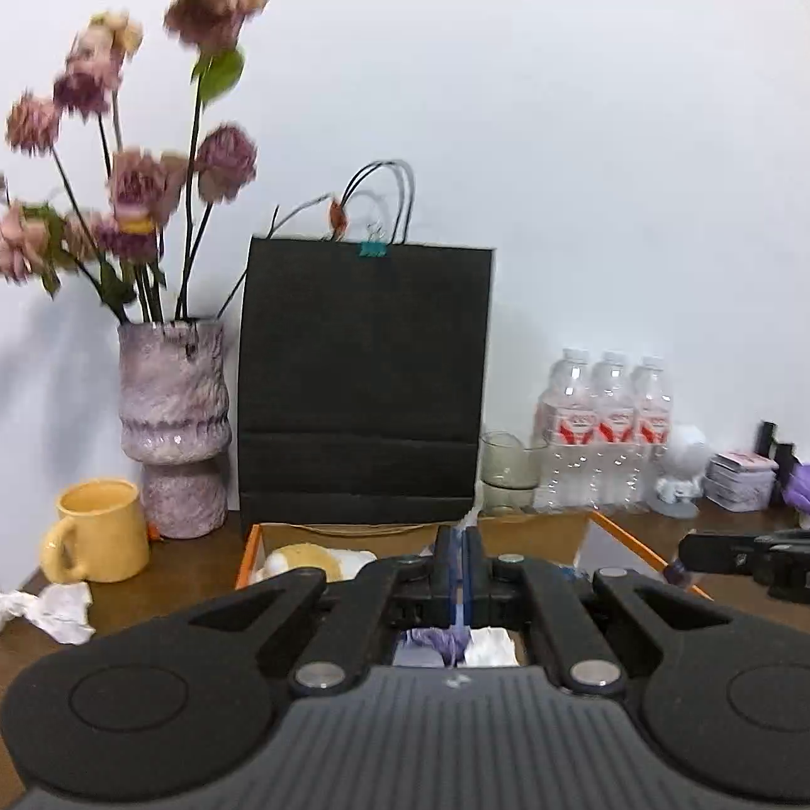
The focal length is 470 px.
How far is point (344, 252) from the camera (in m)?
0.443
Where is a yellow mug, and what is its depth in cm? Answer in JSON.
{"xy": [101, 532], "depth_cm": 33.6}
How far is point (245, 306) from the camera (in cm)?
42.4
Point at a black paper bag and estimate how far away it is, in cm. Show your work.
Location: (365, 384)
Endpoints: (238, 372), (485, 387)
Span in pixels = √((485 - 238)² + (387 - 372)²) = 247 px
True span ≈ 25.3 cm
Depth = focal length × true span / span in pixels = 470 × 25.3 / 247 = 48.1 cm
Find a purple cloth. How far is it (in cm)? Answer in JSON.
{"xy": [431, 642], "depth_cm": 28.5}
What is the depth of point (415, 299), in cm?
46.1
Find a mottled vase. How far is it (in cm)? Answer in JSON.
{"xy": [173, 428], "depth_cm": 41.9}
